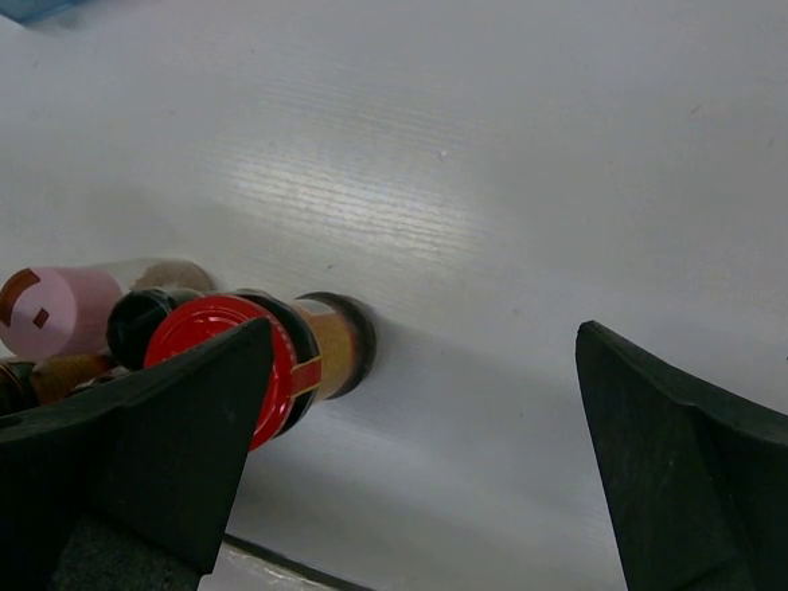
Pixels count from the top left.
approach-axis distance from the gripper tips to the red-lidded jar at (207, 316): 4.0 centimetres.
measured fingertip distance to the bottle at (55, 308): 21.2 centimetres.
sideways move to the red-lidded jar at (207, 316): Left by 9.0 centimetres.
